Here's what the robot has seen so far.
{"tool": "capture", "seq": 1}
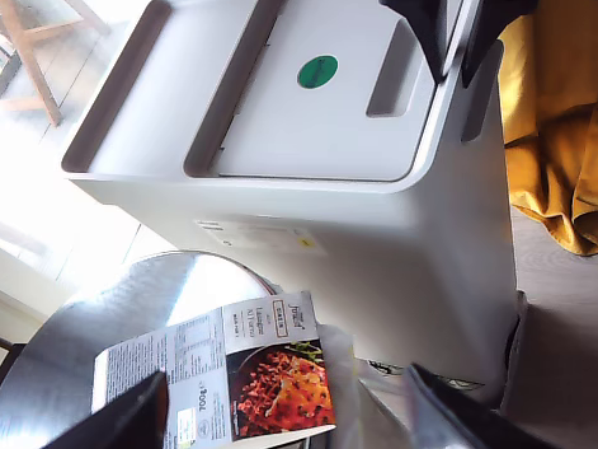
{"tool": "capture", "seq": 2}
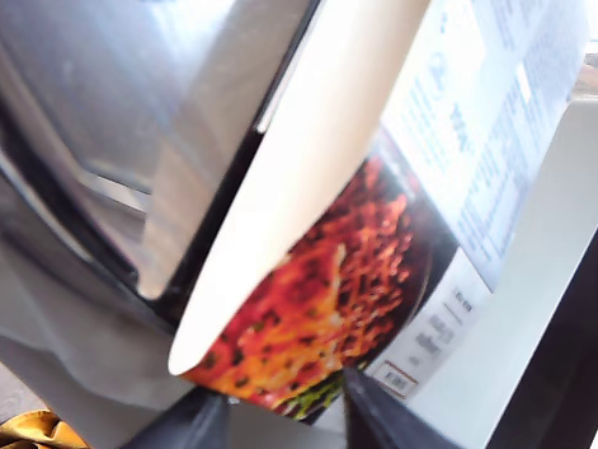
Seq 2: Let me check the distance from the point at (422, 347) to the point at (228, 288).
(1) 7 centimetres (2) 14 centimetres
1
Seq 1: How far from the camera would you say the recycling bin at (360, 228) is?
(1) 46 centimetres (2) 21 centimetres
1
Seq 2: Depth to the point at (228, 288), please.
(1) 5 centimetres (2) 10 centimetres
2
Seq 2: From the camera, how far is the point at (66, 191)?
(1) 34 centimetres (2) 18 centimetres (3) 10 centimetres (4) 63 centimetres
3
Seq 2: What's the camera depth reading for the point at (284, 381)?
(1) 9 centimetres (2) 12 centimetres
2
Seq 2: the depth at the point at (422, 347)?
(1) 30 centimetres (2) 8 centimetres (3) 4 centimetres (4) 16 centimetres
4
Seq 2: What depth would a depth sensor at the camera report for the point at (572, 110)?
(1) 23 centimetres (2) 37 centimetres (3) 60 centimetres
2
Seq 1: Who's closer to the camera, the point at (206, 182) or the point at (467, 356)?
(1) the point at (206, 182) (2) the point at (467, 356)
1
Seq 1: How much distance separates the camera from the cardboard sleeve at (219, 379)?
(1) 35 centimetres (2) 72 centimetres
1
